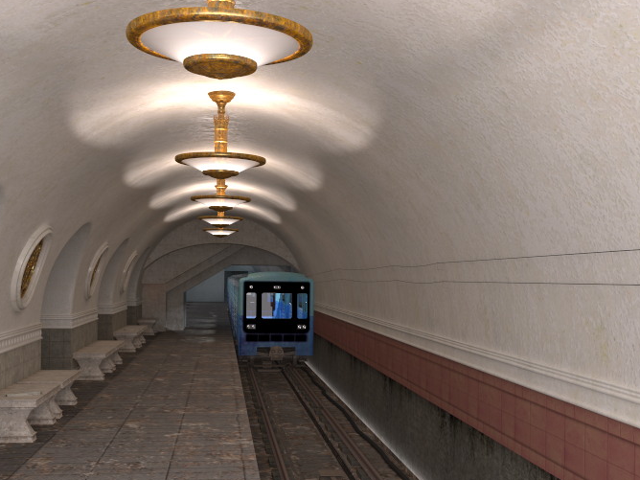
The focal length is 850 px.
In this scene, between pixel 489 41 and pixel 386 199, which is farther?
pixel 386 199

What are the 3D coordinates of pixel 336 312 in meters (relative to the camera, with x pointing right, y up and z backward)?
(0.41, -1.79, -20.84)

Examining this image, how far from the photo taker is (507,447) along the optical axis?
866 cm

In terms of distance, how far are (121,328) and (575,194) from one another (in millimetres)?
19118

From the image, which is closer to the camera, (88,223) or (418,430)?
(418,430)

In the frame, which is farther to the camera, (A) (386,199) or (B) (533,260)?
(A) (386,199)

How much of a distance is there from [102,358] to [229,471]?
803 cm

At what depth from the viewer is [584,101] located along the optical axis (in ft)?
16.8

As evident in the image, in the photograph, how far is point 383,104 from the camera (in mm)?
8067

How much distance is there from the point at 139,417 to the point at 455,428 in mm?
4371

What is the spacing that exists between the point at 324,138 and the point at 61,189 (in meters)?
3.42

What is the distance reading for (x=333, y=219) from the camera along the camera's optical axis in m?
16.3

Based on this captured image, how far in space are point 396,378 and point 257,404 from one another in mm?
6249

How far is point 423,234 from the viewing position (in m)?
10.6

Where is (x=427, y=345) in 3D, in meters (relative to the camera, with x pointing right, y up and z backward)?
(1.49, -1.45, -11.64)

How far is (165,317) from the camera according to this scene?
29885 mm

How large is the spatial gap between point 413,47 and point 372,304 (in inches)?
392

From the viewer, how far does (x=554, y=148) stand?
5924 millimetres

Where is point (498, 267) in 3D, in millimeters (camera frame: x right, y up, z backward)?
(1752, -274, -8305)

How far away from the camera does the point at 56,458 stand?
29.6ft

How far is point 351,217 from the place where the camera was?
14594 millimetres

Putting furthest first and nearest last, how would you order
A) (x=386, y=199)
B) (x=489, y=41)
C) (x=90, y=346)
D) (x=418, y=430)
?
(x=90, y=346)
(x=418, y=430)
(x=386, y=199)
(x=489, y=41)

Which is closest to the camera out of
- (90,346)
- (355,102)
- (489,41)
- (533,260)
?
(489,41)
